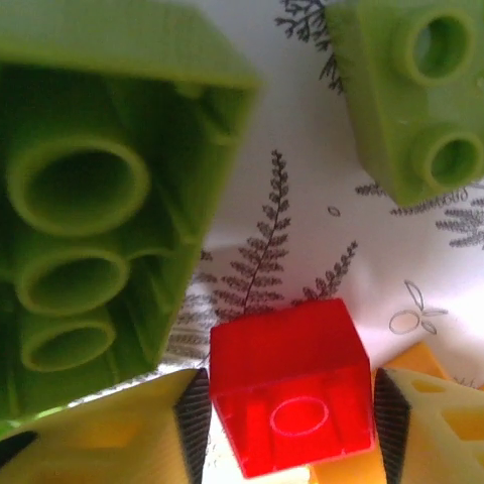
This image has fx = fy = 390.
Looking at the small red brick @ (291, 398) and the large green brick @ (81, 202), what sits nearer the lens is the large green brick.
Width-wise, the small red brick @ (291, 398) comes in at 33 mm.
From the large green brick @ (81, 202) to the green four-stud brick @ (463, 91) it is 54 mm.
